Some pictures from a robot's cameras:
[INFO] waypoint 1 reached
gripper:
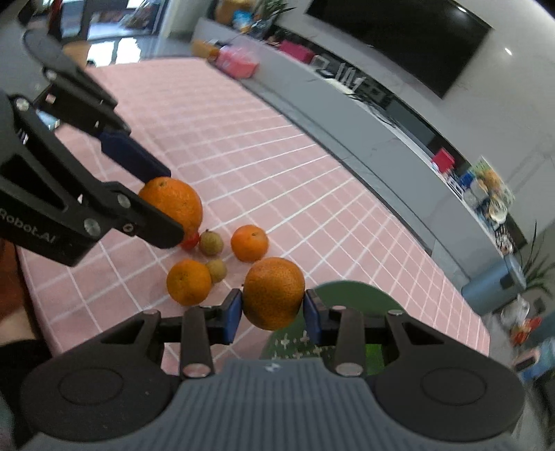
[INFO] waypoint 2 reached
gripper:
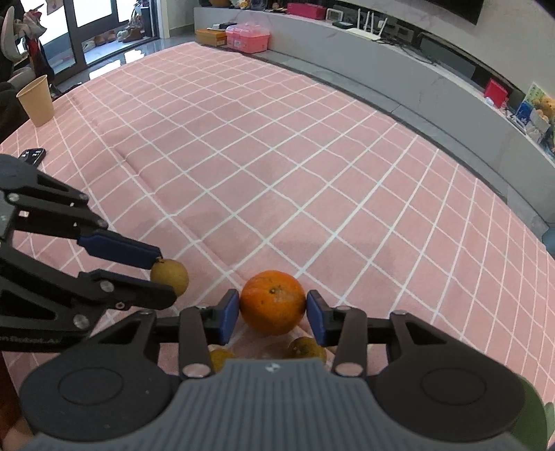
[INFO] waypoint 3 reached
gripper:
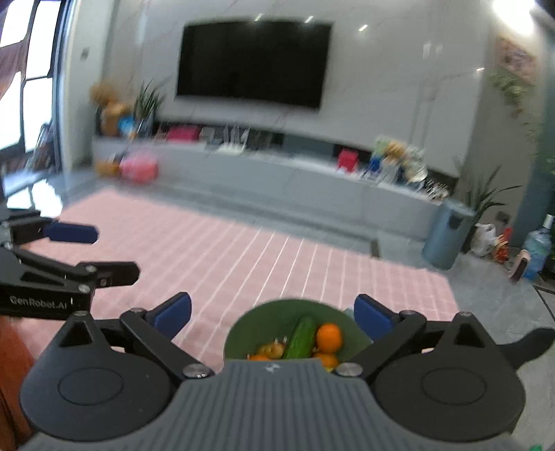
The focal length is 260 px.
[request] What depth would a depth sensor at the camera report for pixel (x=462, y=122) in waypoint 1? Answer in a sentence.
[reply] In camera coordinates, pixel (x=462, y=122) in waypoint 1 has a depth of 4 feet.
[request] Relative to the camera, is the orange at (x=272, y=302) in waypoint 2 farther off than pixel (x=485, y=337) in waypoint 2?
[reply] No
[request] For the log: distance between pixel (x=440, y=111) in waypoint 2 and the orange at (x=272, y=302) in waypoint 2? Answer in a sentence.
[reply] A string stretched from pixel (x=440, y=111) in waypoint 2 to the orange at (x=272, y=302) in waypoint 2 would measure 5 feet.
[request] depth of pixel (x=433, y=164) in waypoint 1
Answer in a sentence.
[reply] Pixel (x=433, y=164) in waypoint 1 has a depth from the camera of 5 feet.
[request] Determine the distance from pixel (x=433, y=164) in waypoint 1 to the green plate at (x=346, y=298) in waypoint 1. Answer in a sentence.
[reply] From pixel (x=433, y=164) in waypoint 1 to the green plate at (x=346, y=298) in waypoint 1 it is 5 feet.
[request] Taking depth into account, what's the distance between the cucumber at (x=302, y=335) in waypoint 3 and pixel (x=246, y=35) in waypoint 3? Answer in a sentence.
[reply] The estimated distance from pixel (x=246, y=35) in waypoint 3 to the cucumber at (x=302, y=335) in waypoint 3 is 7 feet.
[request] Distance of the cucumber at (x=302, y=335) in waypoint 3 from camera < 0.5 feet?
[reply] No
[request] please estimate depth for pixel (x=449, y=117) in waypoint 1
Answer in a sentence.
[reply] Seen from the camera, pixel (x=449, y=117) in waypoint 1 lies at a depth of 4 feet.
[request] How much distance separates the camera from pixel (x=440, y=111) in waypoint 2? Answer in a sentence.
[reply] Seen from the camera, pixel (x=440, y=111) in waypoint 2 lies at a depth of 4 feet.
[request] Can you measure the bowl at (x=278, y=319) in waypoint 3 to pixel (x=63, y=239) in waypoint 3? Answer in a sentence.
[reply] Going straight from the bowl at (x=278, y=319) in waypoint 3 to pixel (x=63, y=239) in waypoint 3 covers 1 foot.
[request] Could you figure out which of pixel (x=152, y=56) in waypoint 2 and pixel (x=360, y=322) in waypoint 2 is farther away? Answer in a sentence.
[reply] Of pixel (x=152, y=56) in waypoint 2 and pixel (x=360, y=322) in waypoint 2, the camera is farther from pixel (x=152, y=56) in waypoint 2.
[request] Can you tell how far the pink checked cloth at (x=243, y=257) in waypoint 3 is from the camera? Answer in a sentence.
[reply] The depth of the pink checked cloth at (x=243, y=257) in waypoint 3 is 2 feet.
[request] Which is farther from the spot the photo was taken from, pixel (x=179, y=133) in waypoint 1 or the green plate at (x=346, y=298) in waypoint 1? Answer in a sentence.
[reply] Looking at pixel (x=179, y=133) in waypoint 1 and the green plate at (x=346, y=298) in waypoint 1, the one further back is pixel (x=179, y=133) in waypoint 1.
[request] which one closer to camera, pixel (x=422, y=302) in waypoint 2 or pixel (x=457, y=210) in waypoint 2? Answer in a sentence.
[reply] When pixel (x=422, y=302) in waypoint 2 and pixel (x=457, y=210) in waypoint 2 are compared by distance to the camera, the closer is pixel (x=422, y=302) in waypoint 2.
